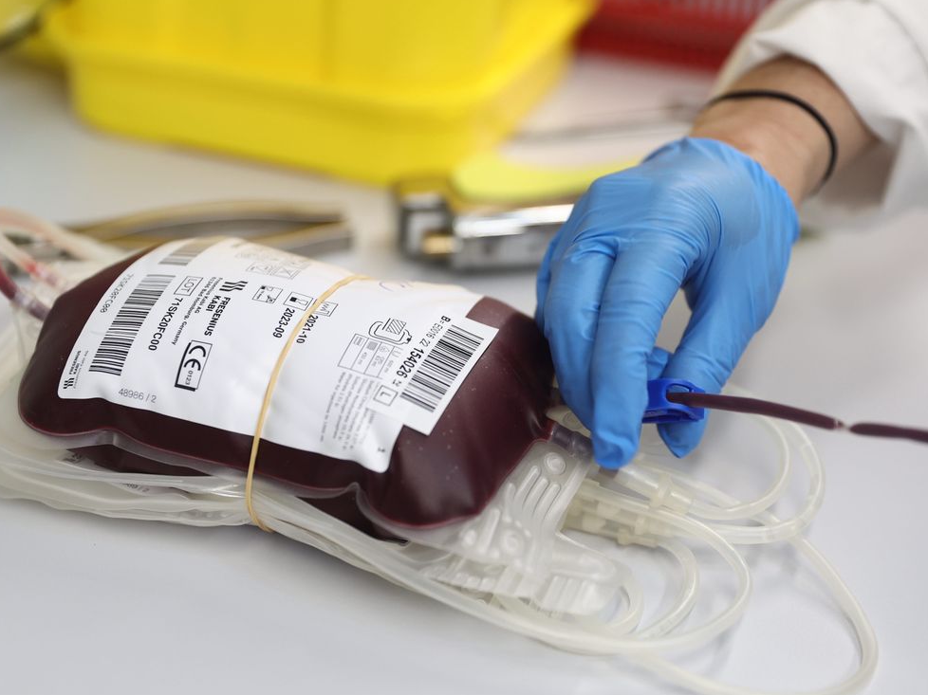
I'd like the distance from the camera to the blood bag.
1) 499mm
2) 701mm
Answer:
1) 499mm
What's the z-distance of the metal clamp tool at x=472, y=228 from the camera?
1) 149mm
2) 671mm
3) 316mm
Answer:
2) 671mm
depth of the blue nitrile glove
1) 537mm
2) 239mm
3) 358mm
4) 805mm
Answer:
1) 537mm
